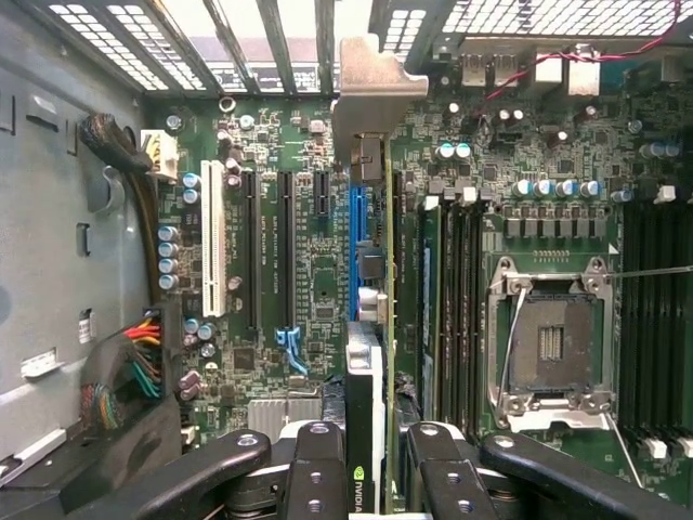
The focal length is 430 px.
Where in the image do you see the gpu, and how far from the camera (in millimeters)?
(366, 412), 124 millimeters

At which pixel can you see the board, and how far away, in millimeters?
(303, 282), 250 millimeters

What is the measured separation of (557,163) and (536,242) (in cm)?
4.8

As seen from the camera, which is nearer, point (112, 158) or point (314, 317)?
point (112, 158)

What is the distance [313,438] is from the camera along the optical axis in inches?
4.10

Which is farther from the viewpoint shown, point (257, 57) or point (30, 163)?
point (257, 57)

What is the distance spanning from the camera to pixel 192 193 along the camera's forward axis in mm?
238

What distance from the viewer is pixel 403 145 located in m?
0.248

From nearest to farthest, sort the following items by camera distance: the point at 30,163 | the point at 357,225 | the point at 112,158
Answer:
the point at 30,163, the point at 112,158, the point at 357,225

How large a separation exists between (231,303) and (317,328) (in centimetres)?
5.2

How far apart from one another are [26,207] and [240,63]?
11.2cm

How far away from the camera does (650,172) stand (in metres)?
0.252

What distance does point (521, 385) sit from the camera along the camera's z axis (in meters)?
0.253

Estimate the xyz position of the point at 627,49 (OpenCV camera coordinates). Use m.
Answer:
(0.148, -0.114, 0.222)

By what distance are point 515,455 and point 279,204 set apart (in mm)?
183

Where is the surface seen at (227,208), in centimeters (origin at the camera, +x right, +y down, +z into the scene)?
(-6.8, -3.3, 24.6)

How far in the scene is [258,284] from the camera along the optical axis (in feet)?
0.811

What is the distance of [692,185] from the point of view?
0.824 feet

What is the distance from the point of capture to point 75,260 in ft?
0.595

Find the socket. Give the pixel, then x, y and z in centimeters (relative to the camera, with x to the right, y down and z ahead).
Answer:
[547,347], at (12.1, 4.9, 25.5)
